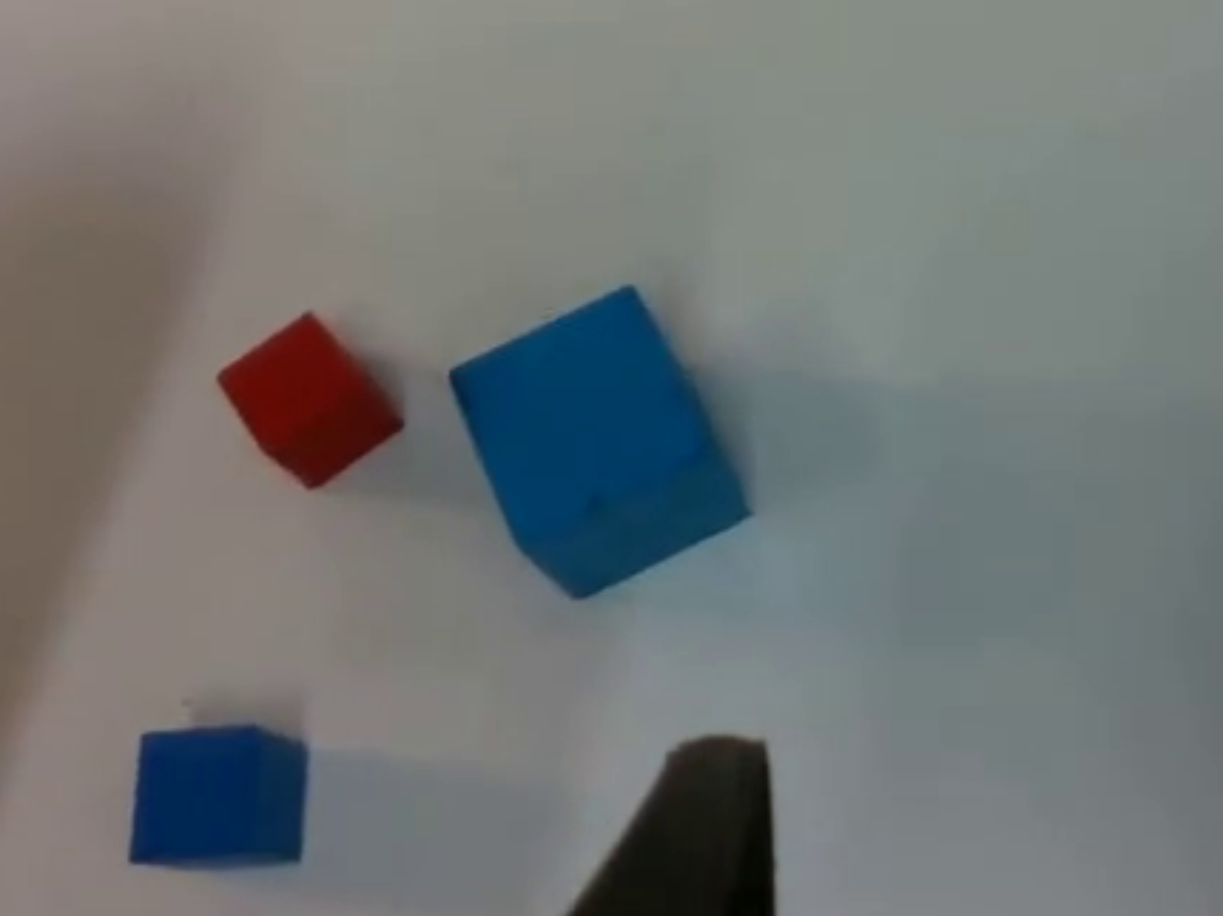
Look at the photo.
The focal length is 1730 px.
Looking at the picture, is the small red block @ (308, 399) down or up from the small blue block @ (217, 795)? Just say which.
Up
Robot gripper fingers open to 0.02 meters: is the small red block @ (308, 399) too wide to fit between them? True or false?
True
Which side of the image would the small red block @ (308, 399) move toward on its way to the big blue block @ (595, 439), the left or the right?
Right
